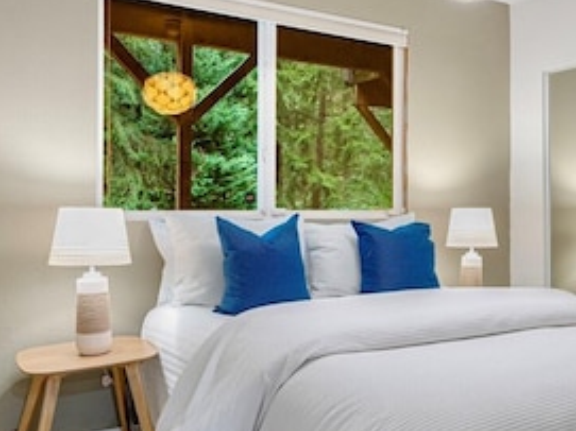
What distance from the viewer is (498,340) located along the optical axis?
200 centimetres

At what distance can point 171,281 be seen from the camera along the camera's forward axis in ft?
10.4

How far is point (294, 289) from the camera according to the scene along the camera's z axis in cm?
288

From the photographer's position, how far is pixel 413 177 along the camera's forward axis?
4067 mm

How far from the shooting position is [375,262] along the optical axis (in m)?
3.15

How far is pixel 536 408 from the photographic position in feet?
4.86

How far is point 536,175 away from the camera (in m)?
4.21

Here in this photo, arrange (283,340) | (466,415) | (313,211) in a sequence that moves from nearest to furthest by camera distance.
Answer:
(466,415)
(283,340)
(313,211)

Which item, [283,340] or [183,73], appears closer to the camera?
[283,340]

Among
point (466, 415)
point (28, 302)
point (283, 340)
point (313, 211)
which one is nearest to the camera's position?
point (466, 415)

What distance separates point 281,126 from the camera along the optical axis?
372 centimetres

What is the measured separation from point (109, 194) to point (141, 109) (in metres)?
0.46

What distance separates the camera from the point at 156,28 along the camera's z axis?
344cm

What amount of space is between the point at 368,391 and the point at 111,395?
195cm

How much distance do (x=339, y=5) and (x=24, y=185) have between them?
196 centimetres

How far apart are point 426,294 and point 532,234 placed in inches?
74.5

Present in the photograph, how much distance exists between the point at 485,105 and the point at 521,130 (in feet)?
1.02

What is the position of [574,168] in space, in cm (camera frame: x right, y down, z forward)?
(185, -30, 395)

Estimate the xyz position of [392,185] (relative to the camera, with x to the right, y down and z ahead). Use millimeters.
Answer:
(673, -190, 4059)

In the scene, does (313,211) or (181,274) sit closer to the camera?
(181,274)

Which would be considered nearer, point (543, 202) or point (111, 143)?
point (111, 143)

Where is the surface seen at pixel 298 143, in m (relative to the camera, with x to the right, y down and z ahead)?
(0.08, -0.42, 3.79)

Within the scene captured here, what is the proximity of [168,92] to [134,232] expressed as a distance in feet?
2.44
